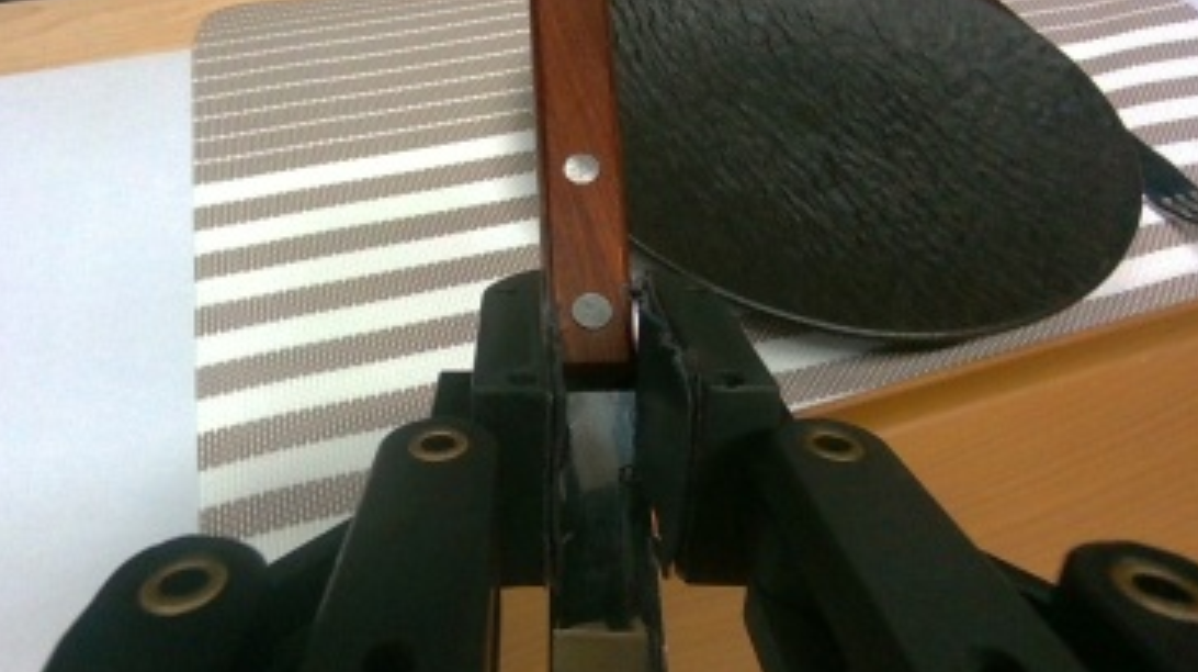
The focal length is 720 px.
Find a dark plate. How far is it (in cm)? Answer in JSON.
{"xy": [883, 126], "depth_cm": 27.0}
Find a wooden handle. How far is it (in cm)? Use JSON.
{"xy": [574, 146], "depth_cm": 10.3}
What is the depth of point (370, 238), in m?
0.244
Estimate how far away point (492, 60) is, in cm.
30.3
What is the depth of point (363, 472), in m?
0.195
